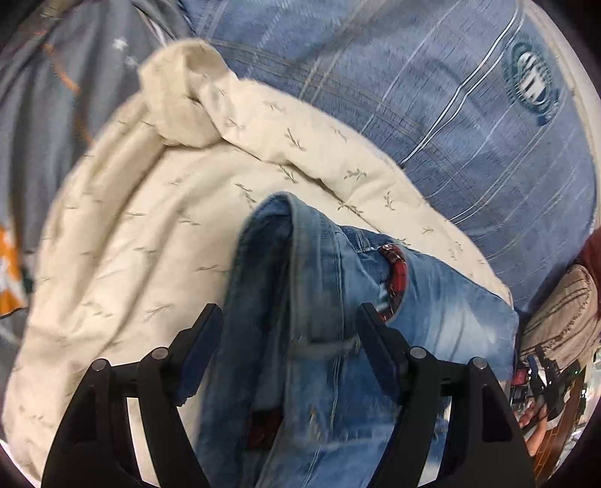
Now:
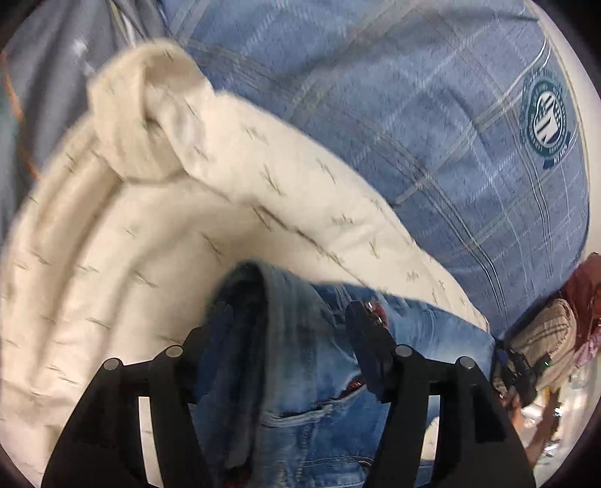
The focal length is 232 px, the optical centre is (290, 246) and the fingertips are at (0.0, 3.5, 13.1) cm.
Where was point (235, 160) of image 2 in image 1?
[262, 127]
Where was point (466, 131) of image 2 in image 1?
[456, 94]
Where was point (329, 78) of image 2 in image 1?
[331, 60]
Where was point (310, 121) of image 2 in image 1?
[320, 96]
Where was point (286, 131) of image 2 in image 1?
[301, 105]
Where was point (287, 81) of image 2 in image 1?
[298, 66]
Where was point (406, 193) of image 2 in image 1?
[411, 154]
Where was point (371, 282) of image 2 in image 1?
[388, 232]
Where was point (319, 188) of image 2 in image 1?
[334, 146]
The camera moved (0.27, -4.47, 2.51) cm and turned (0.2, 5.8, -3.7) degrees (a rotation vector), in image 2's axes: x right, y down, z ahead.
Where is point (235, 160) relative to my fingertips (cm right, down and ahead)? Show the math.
Match in image 1: (262, 127)
Lens distortion: too large to triangulate
Depth by eye ≈ 15.8 cm
Right of the camera ≈ -4.0 cm
Down from the camera ≈ -6.3 cm
From the fingertips = (right, down, depth) - fingertips = (-4.0, -6.3, 15.8) - (0.0, 3.5, 13.1) = (-4.0, -9.8, 2.7) cm
Would the fingertips close on that exact spot? no
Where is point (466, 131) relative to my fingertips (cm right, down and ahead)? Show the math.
Match in image 1: (456, 94)
Lens distortion: too large to triangulate
Depth by eye ≈ 16.7 cm
Right of the camera ≈ 18.5 cm
Down from the camera ≈ -12.1 cm
From the fingertips = (right, down, depth) - fingertips = (18.5, -12.1, 16.7) - (0.0, 3.5, 13.1) = (18.5, -15.6, 3.6) cm
Would the fingertips close on that exact spot? no
